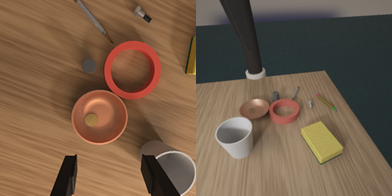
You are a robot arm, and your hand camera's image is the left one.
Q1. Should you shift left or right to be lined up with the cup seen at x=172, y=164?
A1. right

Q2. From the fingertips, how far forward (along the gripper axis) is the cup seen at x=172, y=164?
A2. around 18.6 cm

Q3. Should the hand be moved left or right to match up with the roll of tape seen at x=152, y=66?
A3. right

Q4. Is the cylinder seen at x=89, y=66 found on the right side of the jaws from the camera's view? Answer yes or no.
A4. no

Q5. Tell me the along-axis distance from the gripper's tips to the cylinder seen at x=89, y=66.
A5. around 19.3 cm

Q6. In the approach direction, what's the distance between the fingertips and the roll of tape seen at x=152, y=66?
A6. around 21.8 cm

